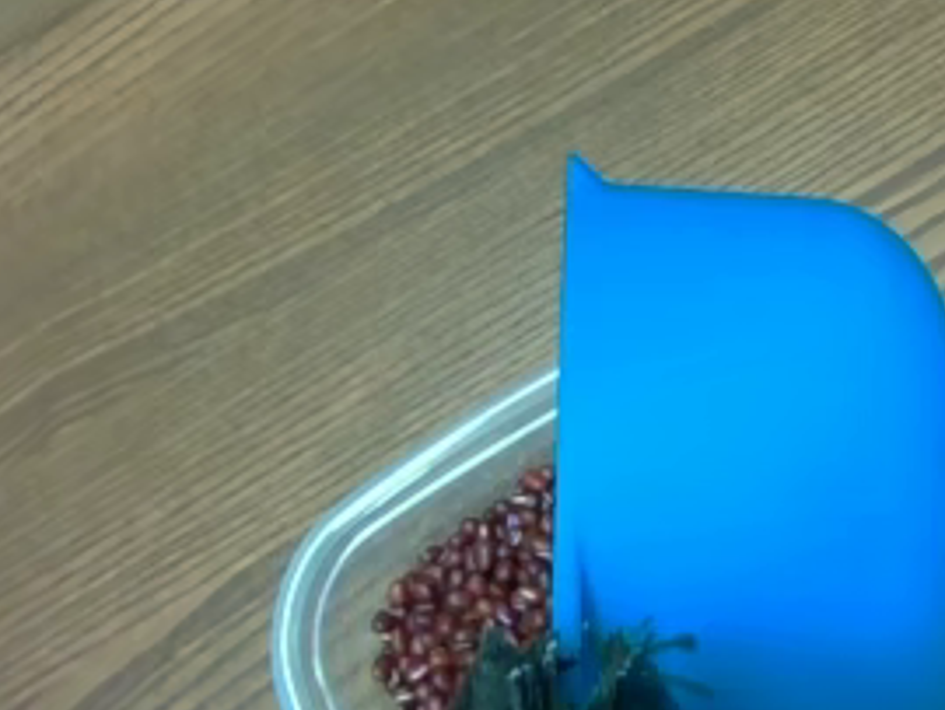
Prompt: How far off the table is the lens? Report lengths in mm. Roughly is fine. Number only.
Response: 343

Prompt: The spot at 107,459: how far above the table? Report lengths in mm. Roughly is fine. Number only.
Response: 0

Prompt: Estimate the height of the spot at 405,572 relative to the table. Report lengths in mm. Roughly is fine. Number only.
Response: 40

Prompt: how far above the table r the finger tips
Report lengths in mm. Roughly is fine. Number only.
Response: 244

